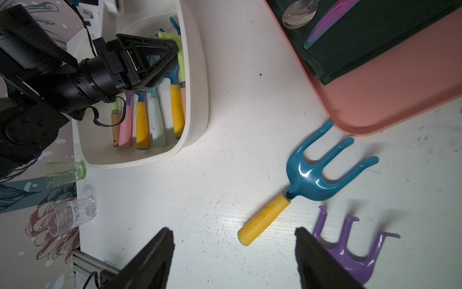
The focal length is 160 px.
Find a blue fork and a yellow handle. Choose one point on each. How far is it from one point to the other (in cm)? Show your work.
Blue fork: pixel (308, 185), depth ≈ 22.2 cm
Yellow handle: pixel (262, 220), depth ≈ 24.0 cm
Offset across the image ≈ 8.0 cm
Depth offset = 24.0 - 22.2 = 1.8 cm
Straight-line distance = √(offset across the image² + depth offset²) = √(8.0² + 1.8²) = 8.2 cm
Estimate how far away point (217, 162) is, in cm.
29.9
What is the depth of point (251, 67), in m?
0.266
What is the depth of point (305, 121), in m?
0.230
